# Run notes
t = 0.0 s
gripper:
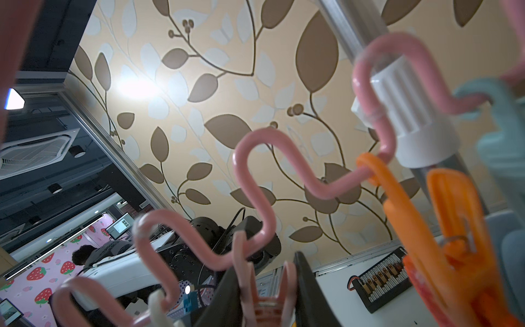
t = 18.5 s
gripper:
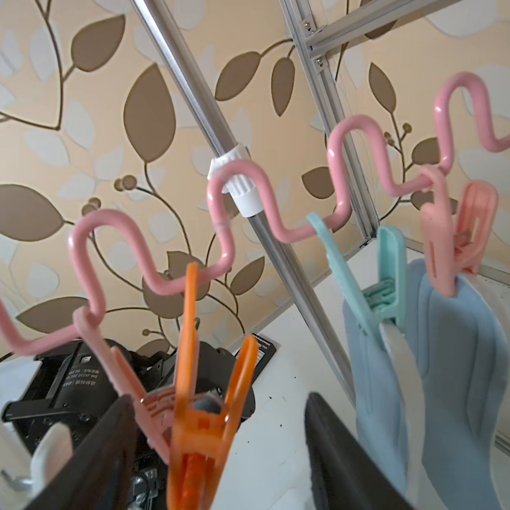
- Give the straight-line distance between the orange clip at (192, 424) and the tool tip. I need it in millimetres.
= 9
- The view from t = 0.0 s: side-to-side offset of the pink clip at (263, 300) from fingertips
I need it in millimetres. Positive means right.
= -2
